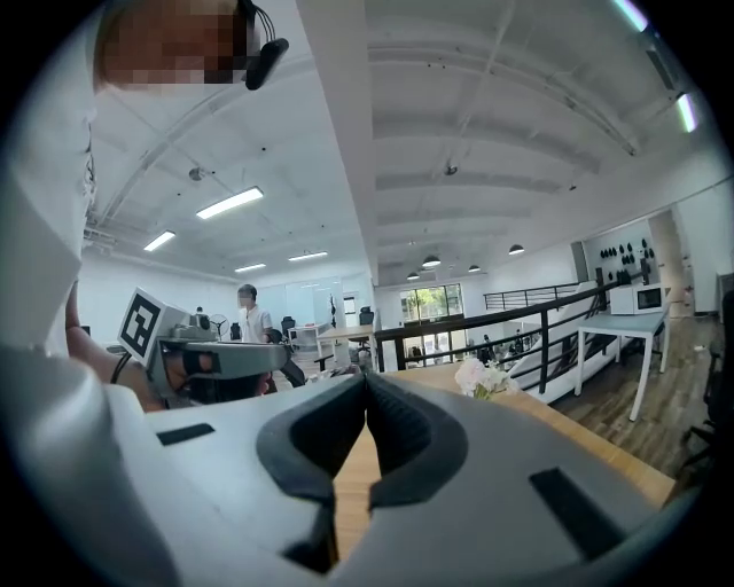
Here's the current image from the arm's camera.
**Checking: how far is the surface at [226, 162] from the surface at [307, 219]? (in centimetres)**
Approximately 250.8cm

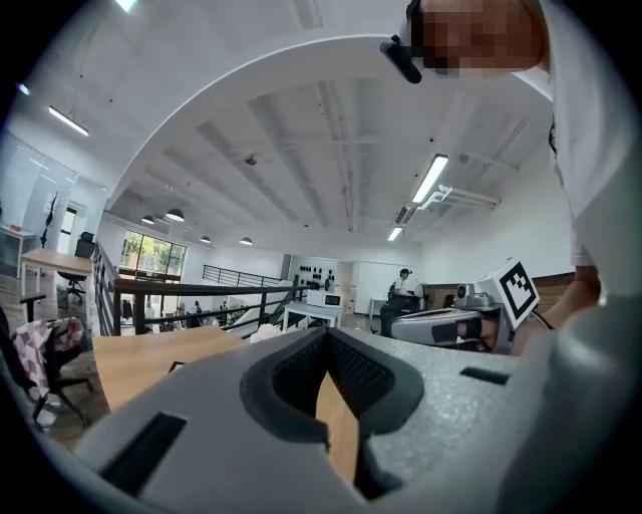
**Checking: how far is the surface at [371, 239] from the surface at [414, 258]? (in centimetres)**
Approximately 196.4cm

